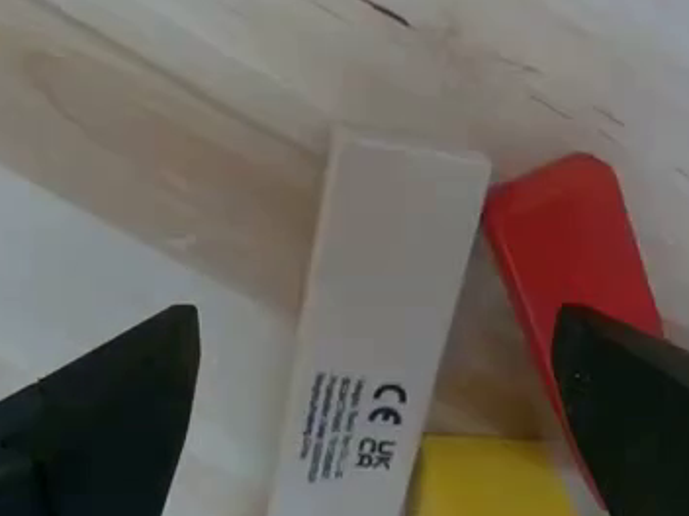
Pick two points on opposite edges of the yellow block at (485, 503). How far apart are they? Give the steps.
Real size ≈ 3.4 cm
Edge pixels: (412, 503), (570, 503)
Apparent size = 570 - 412 = 158 px
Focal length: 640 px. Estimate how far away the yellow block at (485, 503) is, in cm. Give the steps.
Distance from the camera = focal length · real size / apparent size = 640 · 3.4 / 158 = 13.8 cm
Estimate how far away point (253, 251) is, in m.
0.137
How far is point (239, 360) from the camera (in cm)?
14.6
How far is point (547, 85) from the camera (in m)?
0.124
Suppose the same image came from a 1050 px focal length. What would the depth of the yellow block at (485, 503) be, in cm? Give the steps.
Distance from the camera = focal length · real size / apparent size = 1050 · 3.4 / 158 = 22.6 cm
